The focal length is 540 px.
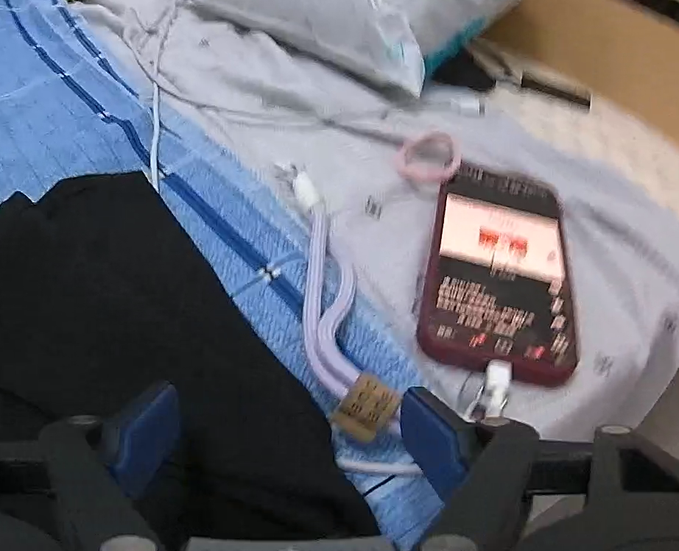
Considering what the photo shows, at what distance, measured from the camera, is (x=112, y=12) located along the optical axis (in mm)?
517

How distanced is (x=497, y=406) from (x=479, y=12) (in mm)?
372

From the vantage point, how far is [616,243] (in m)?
0.305

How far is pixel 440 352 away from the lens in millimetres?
229

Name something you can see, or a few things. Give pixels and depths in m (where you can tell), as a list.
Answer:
- phone [501,277]: 0.262 m
- pink ring [427,156]
- lilac charging cable [314,311]

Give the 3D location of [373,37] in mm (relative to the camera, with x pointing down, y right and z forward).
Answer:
(-180, 28, 390)

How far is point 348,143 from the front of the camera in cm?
36.0

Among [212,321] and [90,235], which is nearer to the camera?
[212,321]

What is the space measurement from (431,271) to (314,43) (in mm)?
257

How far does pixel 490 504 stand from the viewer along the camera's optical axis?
0.069 meters

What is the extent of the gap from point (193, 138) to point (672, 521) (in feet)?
1.035

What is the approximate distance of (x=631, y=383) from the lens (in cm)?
25.0

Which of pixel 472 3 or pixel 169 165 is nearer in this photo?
pixel 169 165

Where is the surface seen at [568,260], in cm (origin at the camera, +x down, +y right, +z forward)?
(-0.7, 12.4, 27.9)

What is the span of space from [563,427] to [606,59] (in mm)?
417

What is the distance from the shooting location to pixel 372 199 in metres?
0.313

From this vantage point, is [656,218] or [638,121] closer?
[656,218]

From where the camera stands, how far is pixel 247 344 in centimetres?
21.4
